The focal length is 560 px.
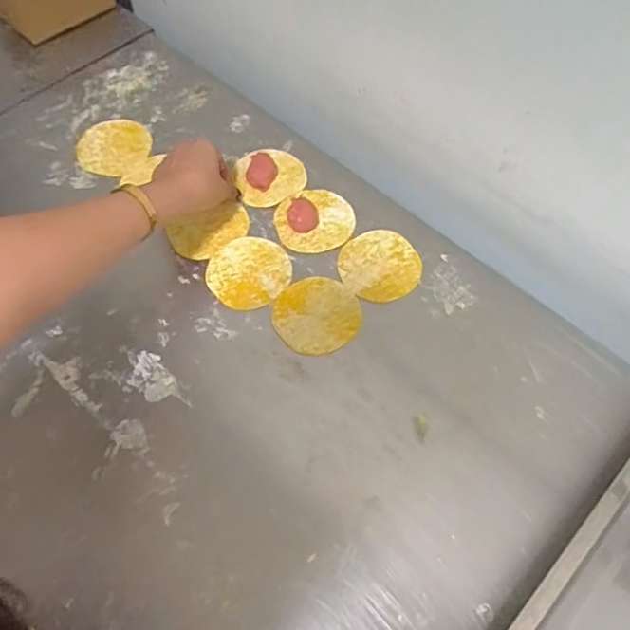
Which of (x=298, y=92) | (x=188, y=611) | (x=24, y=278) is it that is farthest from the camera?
(x=298, y=92)

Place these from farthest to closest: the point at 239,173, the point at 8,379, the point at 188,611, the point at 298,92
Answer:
the point at 298,92, the point at 239,173, the point at 8,379, the point at 188,611

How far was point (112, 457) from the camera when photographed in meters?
0.48

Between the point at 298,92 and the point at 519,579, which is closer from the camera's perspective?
the point at 519,579

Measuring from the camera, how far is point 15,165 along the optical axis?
25.25 inches

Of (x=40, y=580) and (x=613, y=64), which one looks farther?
(x=613, y=64)

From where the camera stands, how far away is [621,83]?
520 millimetres

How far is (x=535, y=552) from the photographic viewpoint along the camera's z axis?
455 millimetres

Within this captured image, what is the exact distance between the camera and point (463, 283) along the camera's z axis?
57.2cm

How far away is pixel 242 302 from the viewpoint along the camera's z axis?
0.56 meters

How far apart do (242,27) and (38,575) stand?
31.55 inches

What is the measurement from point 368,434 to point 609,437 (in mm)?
216

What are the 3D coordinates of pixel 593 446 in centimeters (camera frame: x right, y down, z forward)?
(24.6, 11.6, 49.8)

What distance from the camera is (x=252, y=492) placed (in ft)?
1.53

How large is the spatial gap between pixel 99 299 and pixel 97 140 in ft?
0.68

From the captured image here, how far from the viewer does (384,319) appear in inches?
21.65

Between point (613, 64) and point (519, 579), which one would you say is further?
point (613, 64)

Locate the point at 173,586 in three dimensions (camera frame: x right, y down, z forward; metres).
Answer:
(-0.109, 0.209, 0.434)

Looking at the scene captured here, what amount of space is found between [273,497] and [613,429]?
1.013ft

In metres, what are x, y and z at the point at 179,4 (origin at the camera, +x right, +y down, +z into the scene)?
(-0.190, -0.436, 0.792)

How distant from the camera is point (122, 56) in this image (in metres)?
0.71

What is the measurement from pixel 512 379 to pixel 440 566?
0.18 meters

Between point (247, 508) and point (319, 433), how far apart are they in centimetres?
8.6
